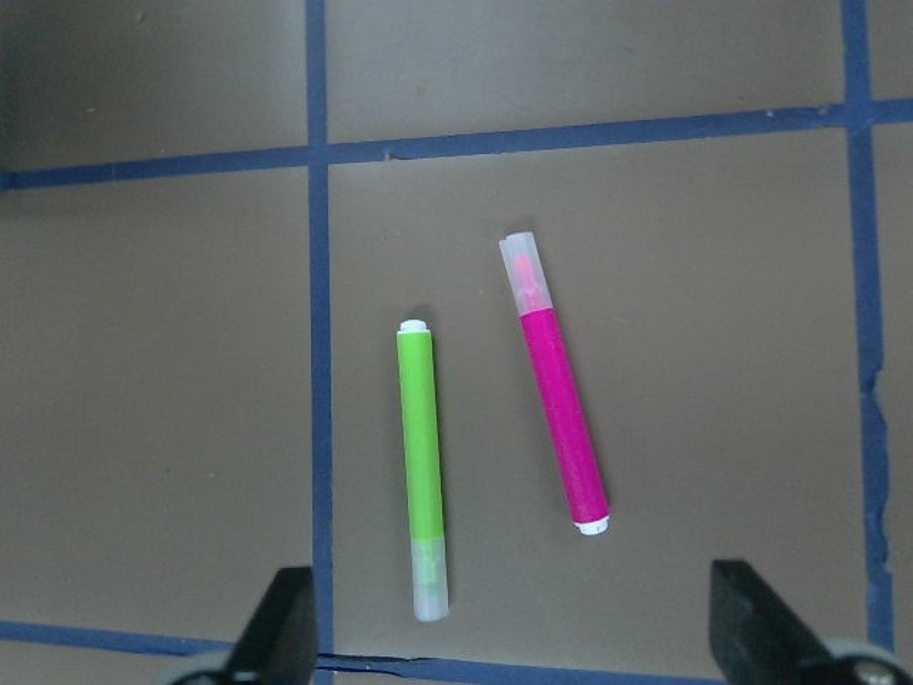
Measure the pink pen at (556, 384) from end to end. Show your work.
Physical size: about 13.3 cm
Endpoints: (516, 233), (596, 533)
Apparent size = sqrt((596 - 516)^2 + (533 - 233)^2) = 310 px
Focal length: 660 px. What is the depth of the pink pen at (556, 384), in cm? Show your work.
Distance = focal length * physical size / apparent size = 660 * 13.3 / 310 = 28.3 cm
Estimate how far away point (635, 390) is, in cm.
29.0
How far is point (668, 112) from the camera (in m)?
0.29
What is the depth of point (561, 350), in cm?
28.8
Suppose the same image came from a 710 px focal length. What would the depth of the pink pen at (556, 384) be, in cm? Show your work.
Distance = focal length * physical size / apparent size = 710 * 13.3 / 310 = 30.5 cm
